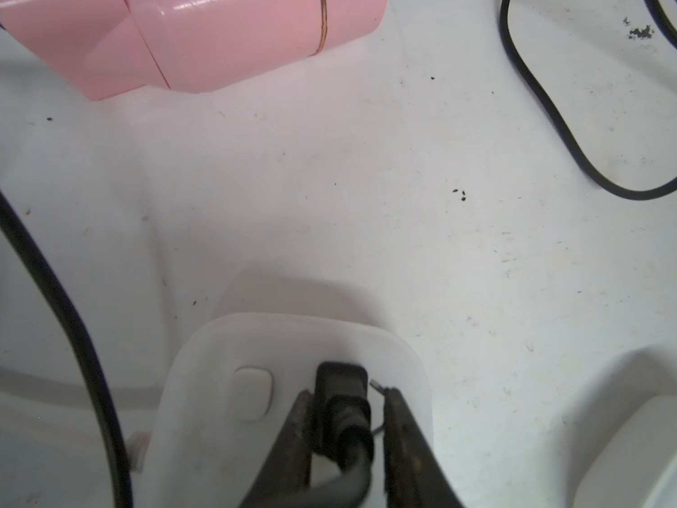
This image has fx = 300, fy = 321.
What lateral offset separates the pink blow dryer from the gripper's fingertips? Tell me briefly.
64 mm to the left or so.

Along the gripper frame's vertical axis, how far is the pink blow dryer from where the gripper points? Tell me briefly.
Looks like 104 mm up.

